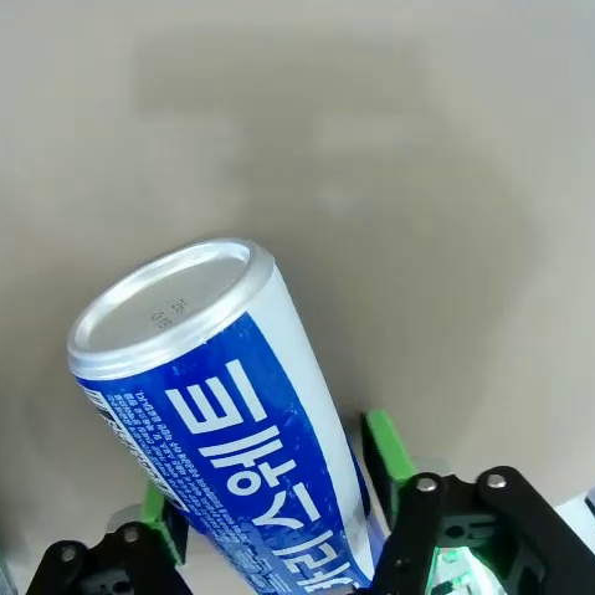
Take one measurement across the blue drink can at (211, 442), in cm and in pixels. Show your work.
Physical span ~ 4.5 cm
Edge pixels: (146, 469), (330, 394)
Span in pixels = sqrt((330 - 146)**2 + (469 - 394)**2) = 199 px
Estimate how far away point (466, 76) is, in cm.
10.7
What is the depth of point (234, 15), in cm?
9.6
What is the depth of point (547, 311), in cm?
14.5
